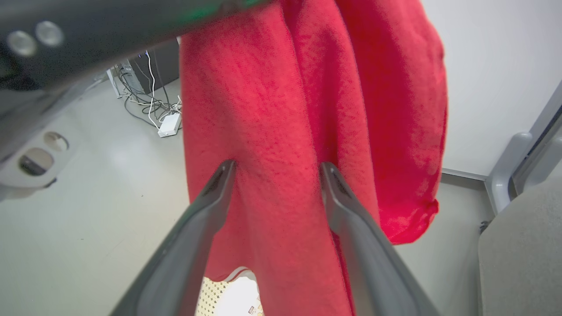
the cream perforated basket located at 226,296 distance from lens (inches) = 20
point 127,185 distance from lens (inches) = 35
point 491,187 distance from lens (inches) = 23
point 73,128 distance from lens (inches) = 56
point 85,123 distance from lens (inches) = 57
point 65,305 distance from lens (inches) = 21
